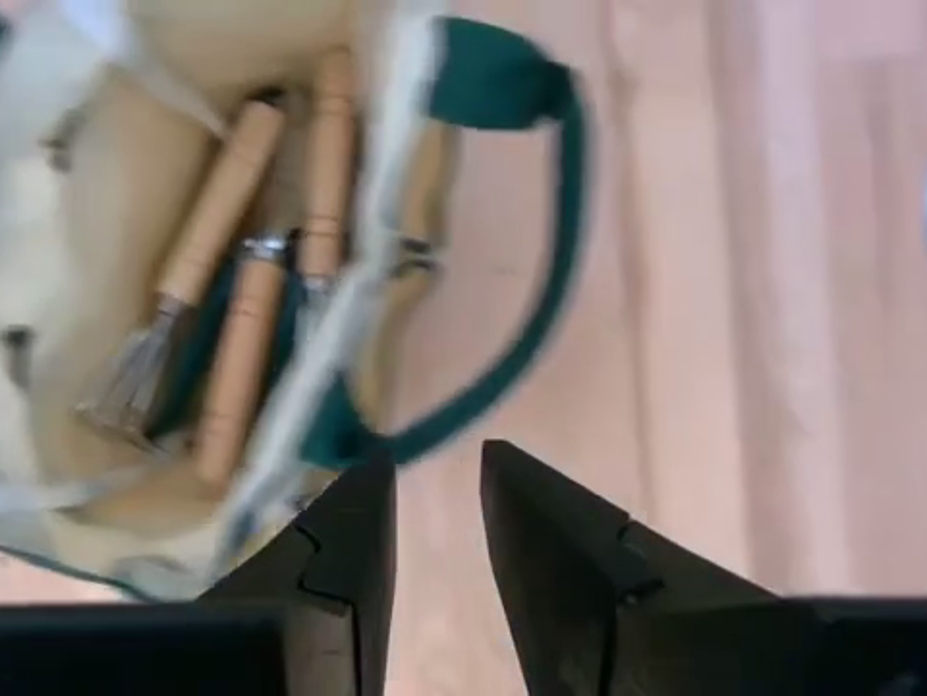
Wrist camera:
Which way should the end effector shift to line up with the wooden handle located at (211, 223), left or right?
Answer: left
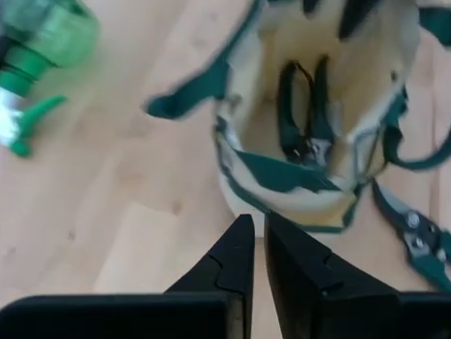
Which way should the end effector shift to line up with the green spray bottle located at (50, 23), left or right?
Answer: left
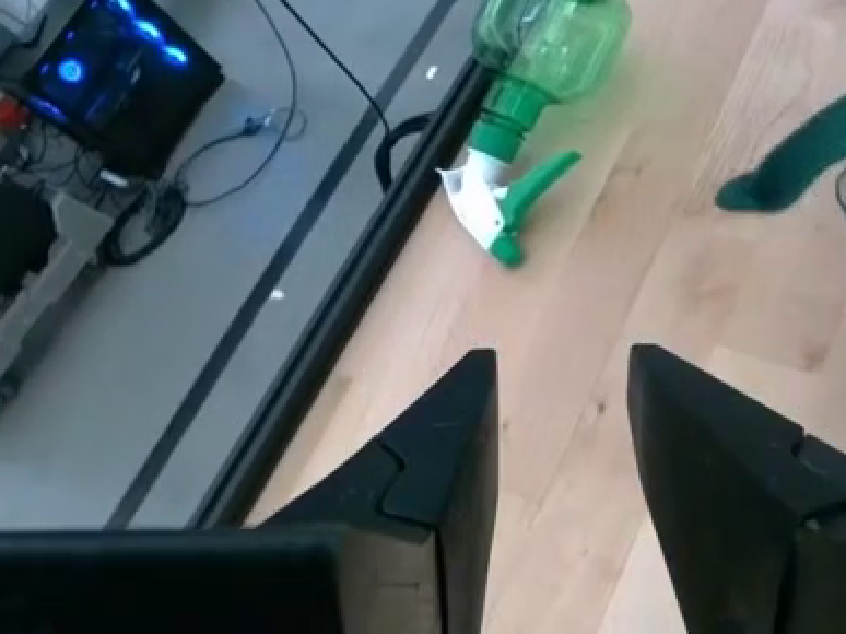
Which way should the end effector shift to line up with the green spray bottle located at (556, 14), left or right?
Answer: right
